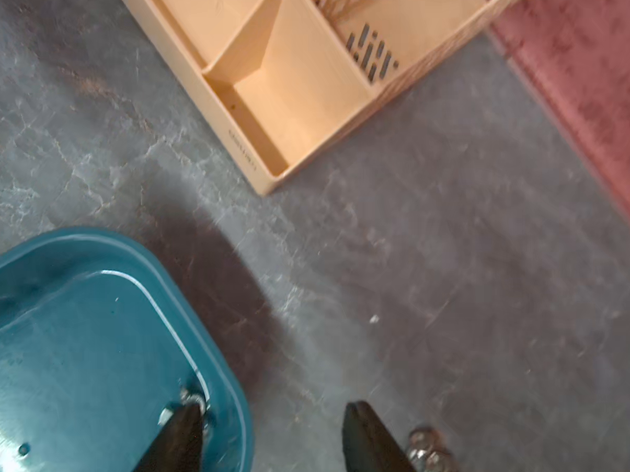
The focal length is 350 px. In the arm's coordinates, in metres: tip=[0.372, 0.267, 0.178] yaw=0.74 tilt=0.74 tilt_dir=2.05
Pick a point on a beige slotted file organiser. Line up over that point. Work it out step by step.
Beige slotted file organiser: at (297, 16)
Where the gripper would land: (228, 375)
Error right in the image ≈ 0.032 m
Error up in the image ≈ 0.195 m
Image right, in the arm's axes = (cos(yaw), sin(yaw)) = (cos(0.74), sin(0.74)) = (0.738, 0.674)
Image up, in the arm's axes = (-sin(yaw), cos(yaw)) = (-0.674, 0.738)
Move = error right × image right + error up × image up = 0.032 × (0.738, 0.674) + 0.195 × (-0.674, 0.738) = (-0.108, 0.165) m
New position = tip + move = (0.372, 0.267) + (-0.108, 0.165) = (0.264, 0.432) m
Length of the move = √((-0.108)² + 0.165²) = 0.197 m
Lined up to begin with (within 0.02 m)? 0.197 ≥ 0.02, so no
